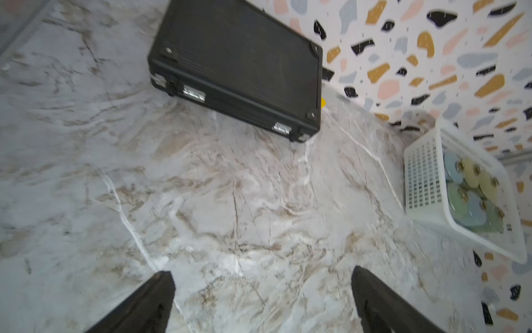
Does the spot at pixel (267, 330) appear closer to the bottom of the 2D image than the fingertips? Yep.
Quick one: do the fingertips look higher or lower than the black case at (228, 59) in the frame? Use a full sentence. The fingertips are lower in the frame.
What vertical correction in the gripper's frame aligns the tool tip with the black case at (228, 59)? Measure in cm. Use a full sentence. The up/down move of the end effector in its own frame that lines it up with the black case at (228, 59) is 10.5 cm up.
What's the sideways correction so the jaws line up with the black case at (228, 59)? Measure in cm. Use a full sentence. The side-to-side move that centers the gripper on the black case at (228, 59) is 5.7 cm left.
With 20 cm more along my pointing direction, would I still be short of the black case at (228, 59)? yep
